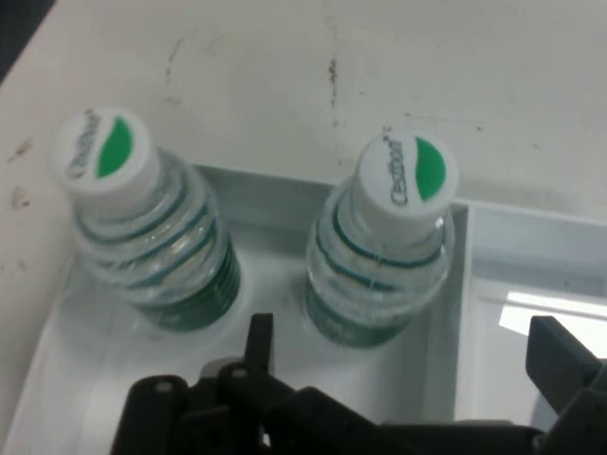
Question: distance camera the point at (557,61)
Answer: Approximately 42.7 centimetres.

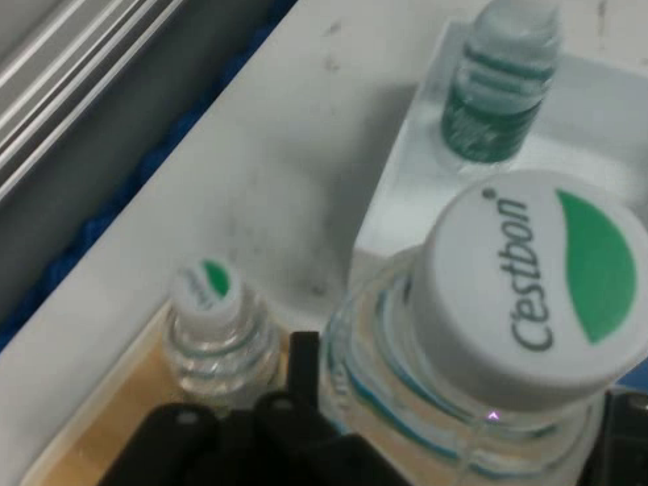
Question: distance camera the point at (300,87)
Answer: Approximately 62.9 centimetres.

